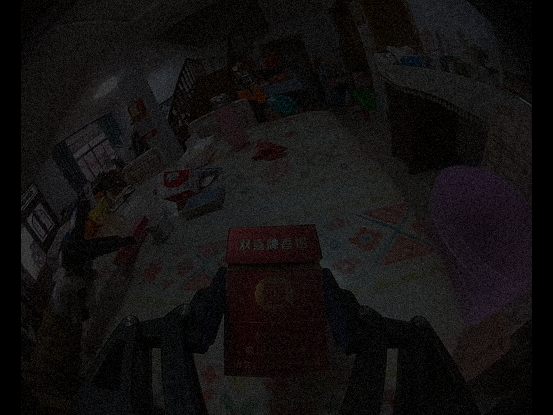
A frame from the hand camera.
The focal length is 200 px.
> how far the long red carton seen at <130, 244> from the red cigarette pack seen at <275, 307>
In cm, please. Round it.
38 cm
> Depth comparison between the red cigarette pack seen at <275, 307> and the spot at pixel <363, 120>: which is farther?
the spot at pixel <363, 120>
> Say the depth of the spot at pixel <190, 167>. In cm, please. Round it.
59 cm
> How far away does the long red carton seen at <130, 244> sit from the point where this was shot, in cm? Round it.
33 cm
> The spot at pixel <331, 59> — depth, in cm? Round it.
273 cm
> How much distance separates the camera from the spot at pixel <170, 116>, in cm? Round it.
293 cm
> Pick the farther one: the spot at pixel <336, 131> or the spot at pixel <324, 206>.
the spot at pixel <336, 131>
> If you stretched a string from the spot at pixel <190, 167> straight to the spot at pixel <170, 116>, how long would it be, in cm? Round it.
336 cm
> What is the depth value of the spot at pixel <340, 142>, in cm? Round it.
39 cm
